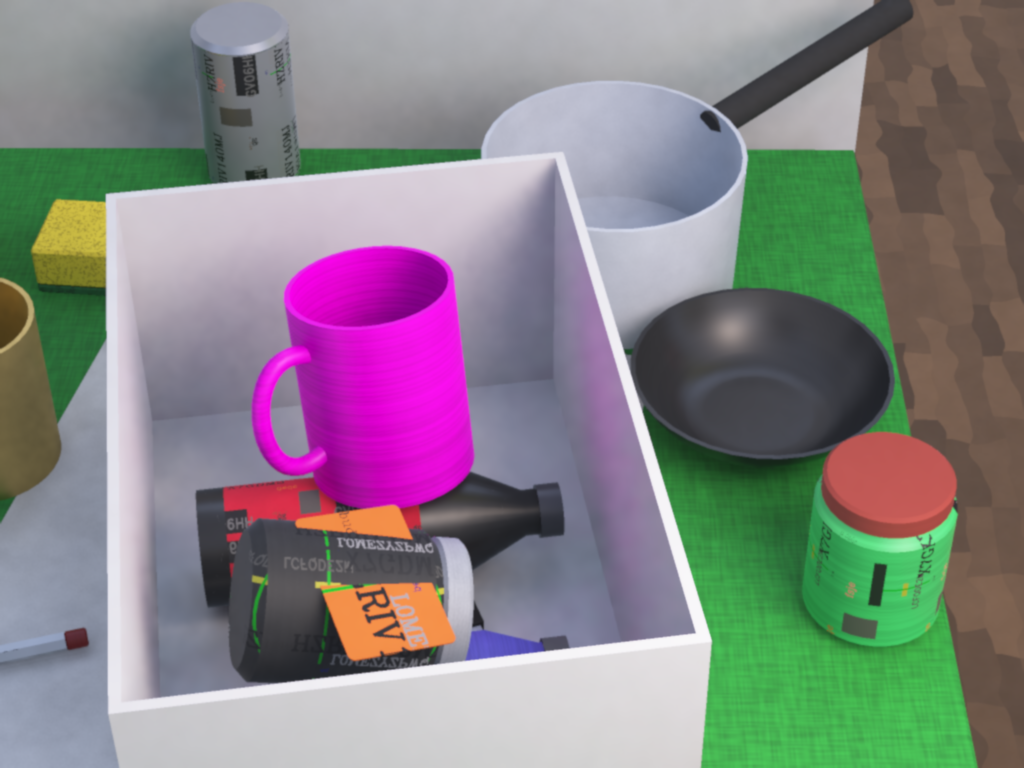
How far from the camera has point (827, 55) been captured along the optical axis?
136.6 cm

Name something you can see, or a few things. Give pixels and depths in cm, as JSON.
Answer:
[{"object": "can", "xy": [246, 93], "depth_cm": 137.1}, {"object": "mug", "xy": [373, 378], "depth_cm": 104.0}]

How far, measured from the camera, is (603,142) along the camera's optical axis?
139.4 centimetres

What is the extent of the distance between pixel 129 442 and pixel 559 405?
0.305 m

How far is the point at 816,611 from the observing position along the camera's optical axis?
111.3 centimetres

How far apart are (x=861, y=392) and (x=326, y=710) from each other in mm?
485

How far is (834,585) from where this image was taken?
1.088m

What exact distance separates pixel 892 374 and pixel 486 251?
0.255 metres

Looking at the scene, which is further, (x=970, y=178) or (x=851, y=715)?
(x=970, y=178)

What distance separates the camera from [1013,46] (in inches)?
123.70

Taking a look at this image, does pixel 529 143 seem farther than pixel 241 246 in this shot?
Yes

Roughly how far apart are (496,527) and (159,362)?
247mm

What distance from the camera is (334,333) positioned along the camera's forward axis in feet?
3.374

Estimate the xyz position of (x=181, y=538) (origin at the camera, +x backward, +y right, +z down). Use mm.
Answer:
(-1172, -190, 89)

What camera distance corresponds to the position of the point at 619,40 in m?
1.474

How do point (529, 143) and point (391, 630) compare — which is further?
point (529, 143)

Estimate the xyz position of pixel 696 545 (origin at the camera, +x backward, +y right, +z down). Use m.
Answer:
(-1.170, 0.106, 0.093)

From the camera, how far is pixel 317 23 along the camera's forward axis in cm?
146.8
